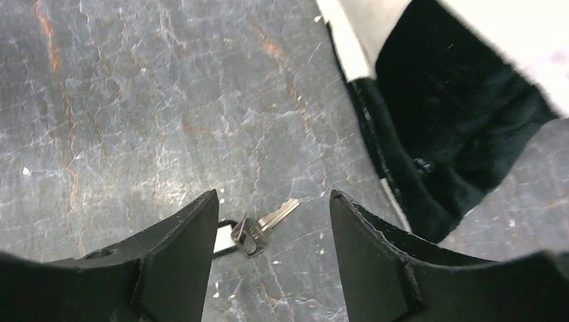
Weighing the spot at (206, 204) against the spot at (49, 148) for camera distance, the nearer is the spot at (206, 204).
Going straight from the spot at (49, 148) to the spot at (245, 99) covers 14.2 cm.
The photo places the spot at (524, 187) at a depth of 25.0 cm.
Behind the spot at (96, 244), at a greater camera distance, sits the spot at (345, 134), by 5.1 cm.
